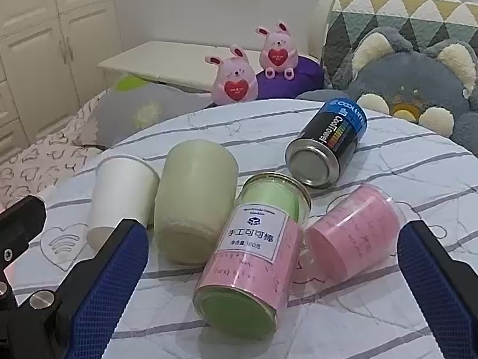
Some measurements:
**Knock the pink plastic cup @ 355,234 into the white paper cup @ 125,181: which way does the white paper cup @ 125,181 go on camera, right or left?
[1] left [2] right**
1

**Suppose someone rolled the pink plastic cup @ 355,234 directly at the white paper cup @ 125,181. Would it head toward the right or left of the photo?
[1] right [2] left**
2

